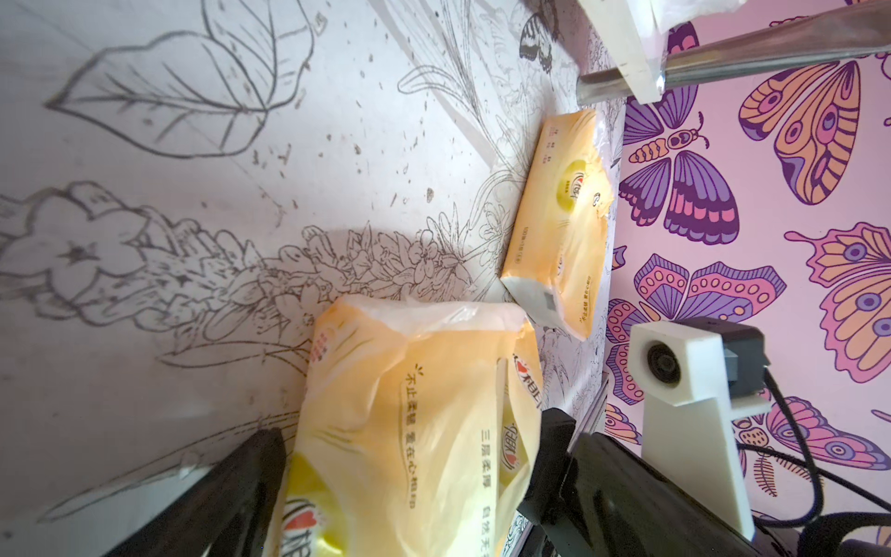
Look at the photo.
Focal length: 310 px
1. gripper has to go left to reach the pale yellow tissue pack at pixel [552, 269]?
No.
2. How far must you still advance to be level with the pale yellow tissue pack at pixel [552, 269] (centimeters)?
~10.3 centimeters.
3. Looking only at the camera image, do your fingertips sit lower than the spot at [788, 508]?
No.
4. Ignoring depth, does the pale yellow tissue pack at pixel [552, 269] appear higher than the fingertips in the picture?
Yes.
